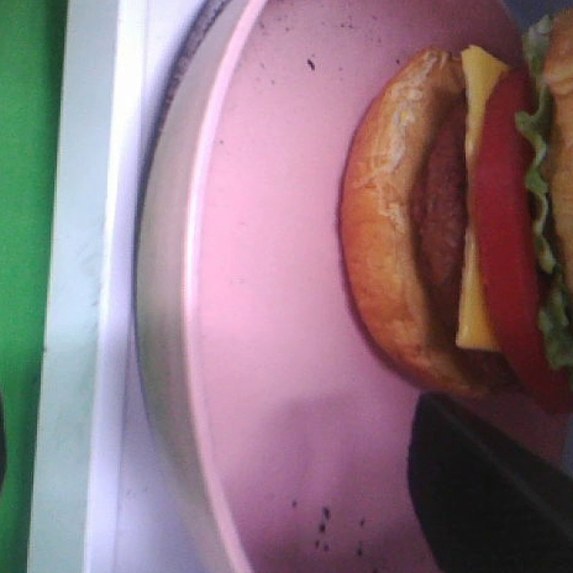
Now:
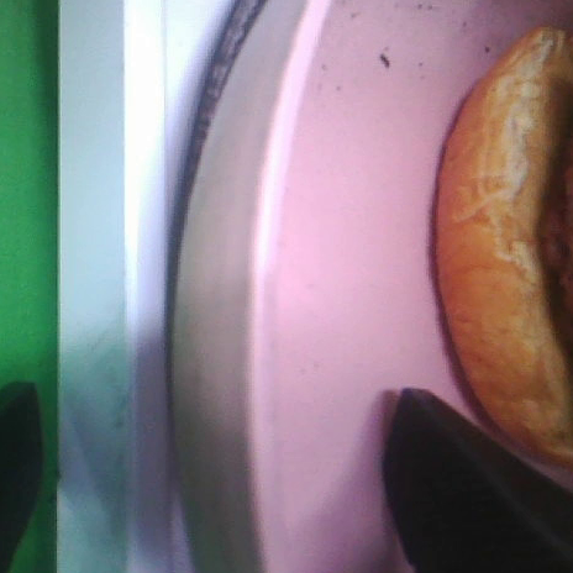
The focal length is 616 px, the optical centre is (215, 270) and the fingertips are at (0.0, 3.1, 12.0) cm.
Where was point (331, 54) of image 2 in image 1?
[268, 56]
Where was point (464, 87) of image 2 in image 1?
[376, 88]
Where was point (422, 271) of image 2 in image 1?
[331, 226]
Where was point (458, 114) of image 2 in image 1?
[368, 109]
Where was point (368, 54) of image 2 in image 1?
[298, 59]
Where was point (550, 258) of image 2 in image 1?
[415, 216]
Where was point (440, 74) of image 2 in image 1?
[356, 78]
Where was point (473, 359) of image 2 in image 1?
[361, 291]
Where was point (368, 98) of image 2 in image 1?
[296, 92]
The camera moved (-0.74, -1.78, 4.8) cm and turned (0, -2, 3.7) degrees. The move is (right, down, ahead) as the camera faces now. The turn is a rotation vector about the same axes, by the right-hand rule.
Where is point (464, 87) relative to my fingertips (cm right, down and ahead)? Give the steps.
In image 1: (376, 88)
Lens distortion: small
Without the rotation = (376, 88) rotated by (0, 2, -3.7) degrees = (387, 75)
Shift in x = 387 - 464 = -77 px
Pixels from centre = 387 - 215 = 172 px
Depth = (focal length * move right - pixels from centre * move ahead) / shift = (616 * (-0.74) - 172 * 4.8) / (-77) = (-455.84 - 825.6) / (-77) = -1281.44 / (-77) = 16.6 cm
Right of the camera = (x - centre x) * depth / focal length = (464 - 215) * 16.6 / 616 = 6.7 cm
Down from the camera = (y - centre y) * depth / focal length = (87 - 270) * 16.6 / 616 = -4.9 cm
From the fingertips = (right, down, depth) - fingertips = (6.7, -4.9, 16.6) - (0.0, 3.1, 12.0) = (6.7, -8.0, 4.6) cm
Between the fingers? no
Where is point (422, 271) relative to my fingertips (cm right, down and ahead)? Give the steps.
In image 1: (331, 226)
Lens distortion: small
Without the rotation = (331, 226) rotated by (0, 2, -3.7) degrees = (350, 218)
Shift in x = 350 - 422 = -72 px
Pixels from centre = 350 - 215 = 135 px
Depth = (focal length * move right - pixels from centre * move ahead) / shift = (616 * (-0.74) - 135 * 4.8) / (-72) = (-455.84 - 648) / (-72) = -1103.84 / (-72) = 15.3 cm
Right of the camera = (x - centre x) * depth / focal length = (422 - 215) * 15.3 / 616 = 5.1 cm
Down from the camera = (y - centre y) * depth / focal length = (271 - 270) * 15.3 / 616 = 0.0 cm
From the fingertips = (right, down, depth) - fingertips = (5.1, 0.0, 15.3) - (0.0, 3.1, 12.0) = (5.1, -3.1, 3.3) cm
Between the fingers? no
